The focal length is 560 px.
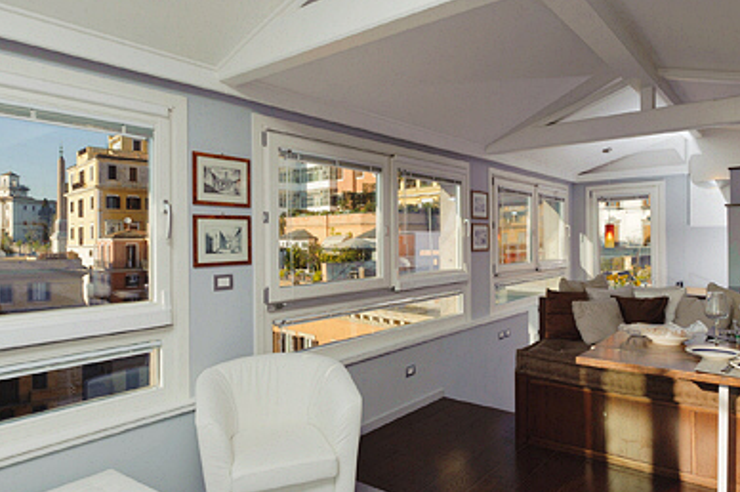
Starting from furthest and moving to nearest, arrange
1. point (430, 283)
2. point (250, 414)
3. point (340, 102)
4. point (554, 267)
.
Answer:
point (554, 267) > point (430, 283) > point (340, 102) > point (250, 414)

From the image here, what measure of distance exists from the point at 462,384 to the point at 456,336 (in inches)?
17.7

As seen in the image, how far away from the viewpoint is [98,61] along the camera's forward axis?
96.9 inches

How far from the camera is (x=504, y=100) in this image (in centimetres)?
437

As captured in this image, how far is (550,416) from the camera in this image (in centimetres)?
360

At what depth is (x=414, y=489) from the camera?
10.2 feet

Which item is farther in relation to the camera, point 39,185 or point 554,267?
point 554,267

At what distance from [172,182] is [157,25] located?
2.37ft

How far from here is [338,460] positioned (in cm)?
251

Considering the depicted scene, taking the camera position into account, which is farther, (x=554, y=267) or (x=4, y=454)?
(x=554, y=267)

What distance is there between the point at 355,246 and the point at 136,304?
5.37ft

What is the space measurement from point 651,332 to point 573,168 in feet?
15.5

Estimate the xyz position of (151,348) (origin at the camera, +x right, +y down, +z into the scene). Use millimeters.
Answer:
(-1048, 488, 2777)

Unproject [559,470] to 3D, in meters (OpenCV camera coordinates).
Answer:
(1.12, 1.31, 3.30)

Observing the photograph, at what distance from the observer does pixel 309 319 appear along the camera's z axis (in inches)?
142

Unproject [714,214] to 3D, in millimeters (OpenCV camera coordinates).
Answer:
(4099, -381, 6451)

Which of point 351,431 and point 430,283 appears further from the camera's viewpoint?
point 430,283

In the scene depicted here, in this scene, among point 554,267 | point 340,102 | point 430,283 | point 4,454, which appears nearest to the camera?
point 4,454

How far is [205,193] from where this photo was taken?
2927 mm

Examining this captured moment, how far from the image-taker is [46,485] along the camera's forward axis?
235 cm

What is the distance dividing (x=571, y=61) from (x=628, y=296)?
6.08ft

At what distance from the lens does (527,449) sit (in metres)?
3.62

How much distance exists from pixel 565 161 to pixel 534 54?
3255mm
